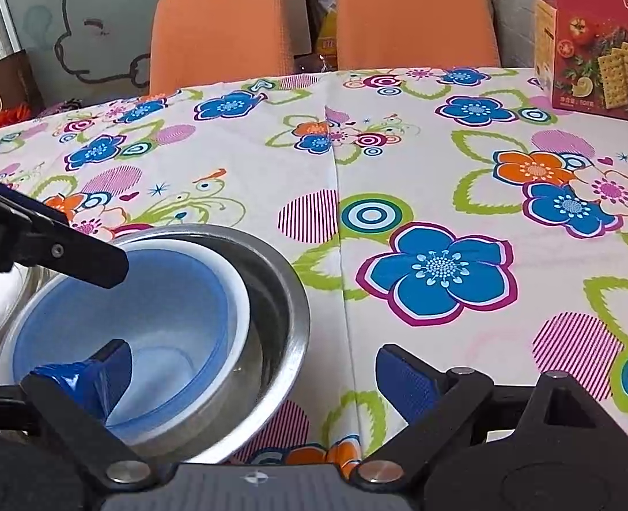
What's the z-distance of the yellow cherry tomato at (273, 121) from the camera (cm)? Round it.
Yellow cherry tomato not visible.
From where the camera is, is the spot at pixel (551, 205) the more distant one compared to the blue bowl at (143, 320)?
Yes.
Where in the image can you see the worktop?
(431, 188)
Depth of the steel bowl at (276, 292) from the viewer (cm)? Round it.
18cm.
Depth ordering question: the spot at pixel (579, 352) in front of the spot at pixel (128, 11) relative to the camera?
Yes.
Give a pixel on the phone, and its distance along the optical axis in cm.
Not in this picture.
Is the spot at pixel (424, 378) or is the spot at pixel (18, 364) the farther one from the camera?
The spot at pixel (18, 364).
